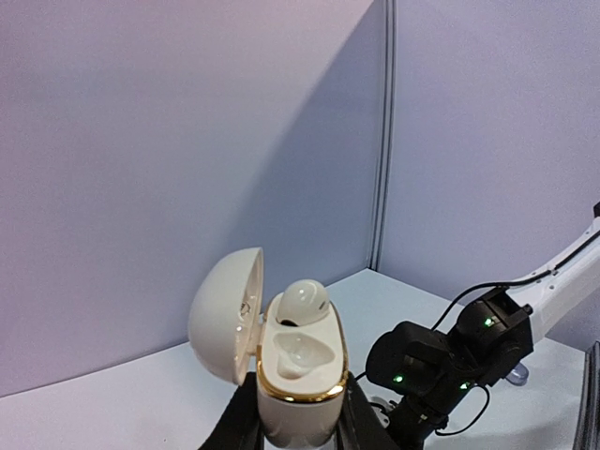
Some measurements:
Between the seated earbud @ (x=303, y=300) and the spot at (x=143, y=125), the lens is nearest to the seated earbud @ (x=303, y=300).
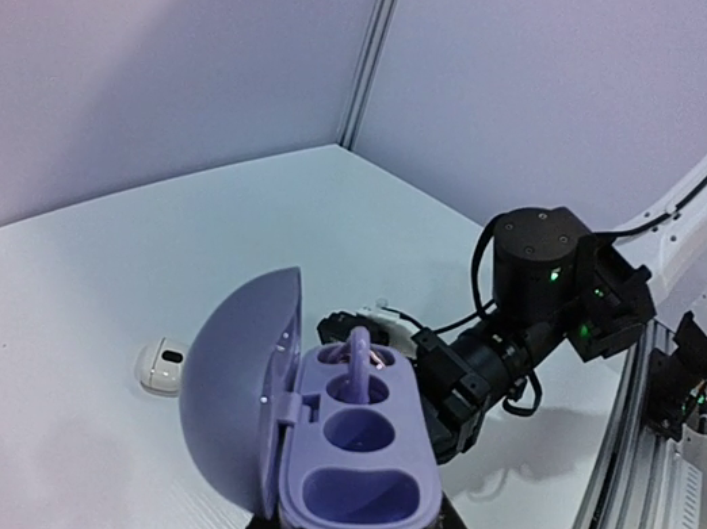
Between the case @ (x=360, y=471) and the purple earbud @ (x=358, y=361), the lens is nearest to the case.
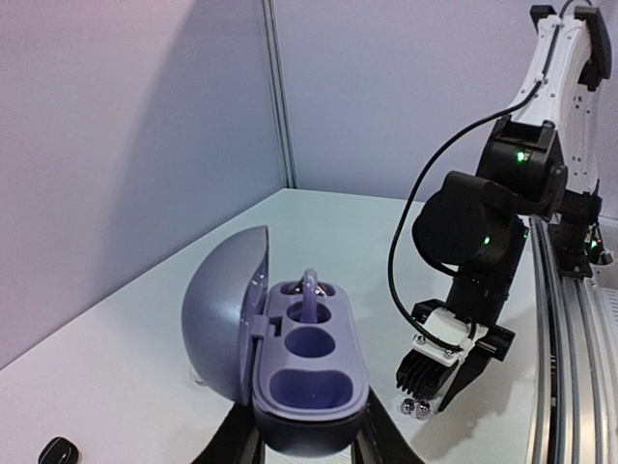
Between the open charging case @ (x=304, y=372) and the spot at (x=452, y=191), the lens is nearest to the open charging case @ (x=304, y=372).
